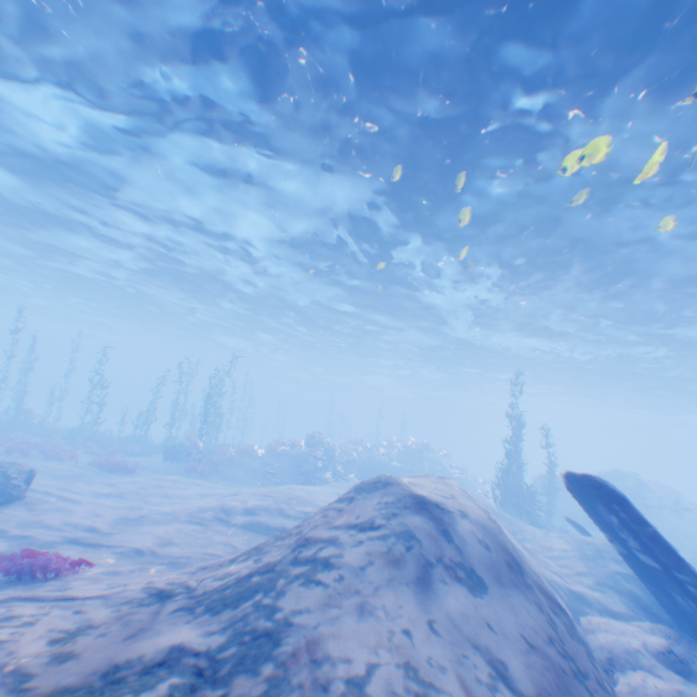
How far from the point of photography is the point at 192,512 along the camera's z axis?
12285mm

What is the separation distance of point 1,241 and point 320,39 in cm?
2913

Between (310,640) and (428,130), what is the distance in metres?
12.3

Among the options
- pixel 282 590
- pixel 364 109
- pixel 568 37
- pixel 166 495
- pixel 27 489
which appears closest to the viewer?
pixel 282 590

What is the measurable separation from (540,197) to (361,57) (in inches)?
303

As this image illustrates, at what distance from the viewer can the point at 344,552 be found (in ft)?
15.5

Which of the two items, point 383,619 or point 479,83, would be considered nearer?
point 383,619

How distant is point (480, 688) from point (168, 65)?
46.4ft

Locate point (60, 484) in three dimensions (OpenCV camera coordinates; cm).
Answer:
(-1147, 538, 1529)

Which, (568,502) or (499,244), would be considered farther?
(568,502)

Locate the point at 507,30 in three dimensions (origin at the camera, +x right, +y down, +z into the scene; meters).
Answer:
(3.36, -6.76, 8.55)

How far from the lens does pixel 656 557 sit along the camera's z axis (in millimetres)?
7883

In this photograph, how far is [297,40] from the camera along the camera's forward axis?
9370mm

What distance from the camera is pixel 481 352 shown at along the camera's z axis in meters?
35.2

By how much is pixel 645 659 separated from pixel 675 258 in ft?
48.9

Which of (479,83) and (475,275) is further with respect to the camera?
(475,275)

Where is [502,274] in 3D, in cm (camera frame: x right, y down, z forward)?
(753, -364, 1981)

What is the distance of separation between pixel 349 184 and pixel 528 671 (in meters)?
14.1

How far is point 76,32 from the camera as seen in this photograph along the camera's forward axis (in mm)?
9948

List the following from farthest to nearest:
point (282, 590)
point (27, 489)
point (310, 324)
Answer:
point (310, 324), point (27, 489), point (282, 590)

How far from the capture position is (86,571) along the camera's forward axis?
731 cm

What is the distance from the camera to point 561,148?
1150 centimetres

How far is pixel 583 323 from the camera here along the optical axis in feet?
80.2
